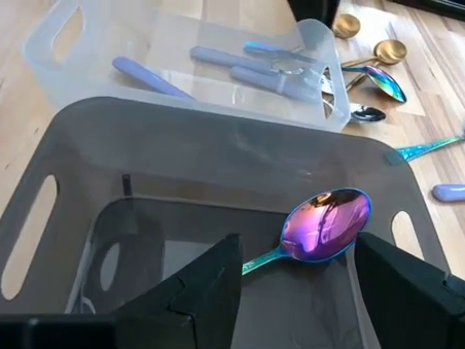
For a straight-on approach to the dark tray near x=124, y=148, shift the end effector 9.7 cm left and 0.9 cm up.
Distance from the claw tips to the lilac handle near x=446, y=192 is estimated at 25.7 cm.
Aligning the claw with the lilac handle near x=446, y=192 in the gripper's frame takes 15.4 cm right and 5.8 cm down.
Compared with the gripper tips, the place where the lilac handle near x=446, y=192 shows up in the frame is higher.
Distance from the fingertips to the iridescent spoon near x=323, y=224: 10.0 cm.
